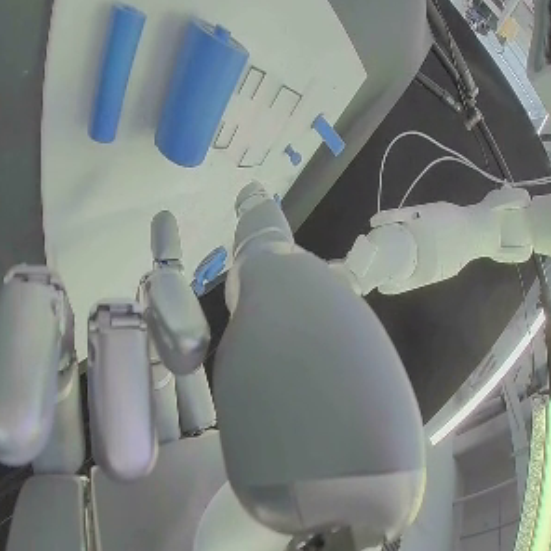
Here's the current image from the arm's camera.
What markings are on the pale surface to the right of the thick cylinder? There are dark outlines of partial rectangles or brackets on it.
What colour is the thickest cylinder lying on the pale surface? Blue
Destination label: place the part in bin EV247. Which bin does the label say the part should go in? The label says the part should go in bin EV247.
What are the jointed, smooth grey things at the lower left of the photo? They are the fingers of a robotic hand.
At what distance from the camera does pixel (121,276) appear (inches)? 8.3 inches
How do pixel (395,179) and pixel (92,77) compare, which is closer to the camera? pixel (92,77)
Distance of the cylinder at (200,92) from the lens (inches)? 4.2 inches
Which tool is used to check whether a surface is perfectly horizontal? A spirit level
